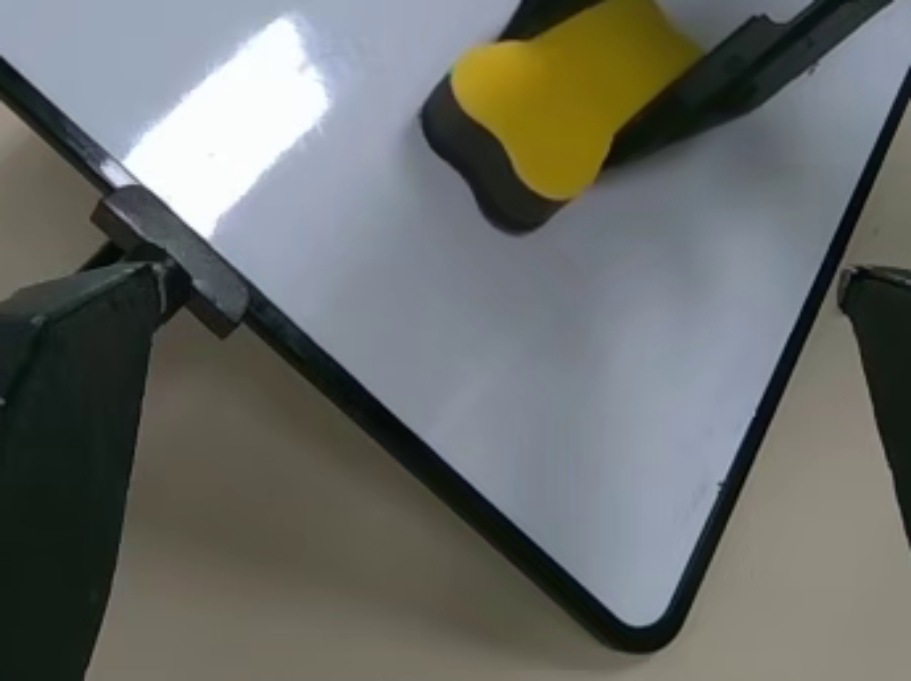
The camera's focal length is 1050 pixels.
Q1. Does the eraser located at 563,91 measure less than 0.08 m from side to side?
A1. yes

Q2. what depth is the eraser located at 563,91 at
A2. roughly 22.6 cm

